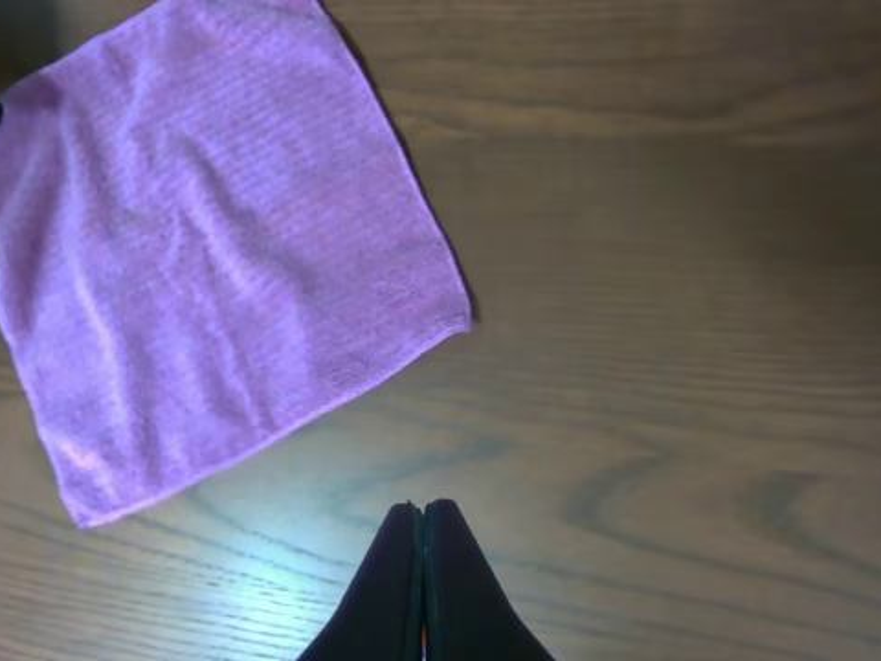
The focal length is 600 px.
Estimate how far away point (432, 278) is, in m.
0.35
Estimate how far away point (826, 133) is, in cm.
32.7
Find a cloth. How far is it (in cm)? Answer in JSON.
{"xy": [230, 281], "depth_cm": 37.3}
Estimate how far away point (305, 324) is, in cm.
36.1
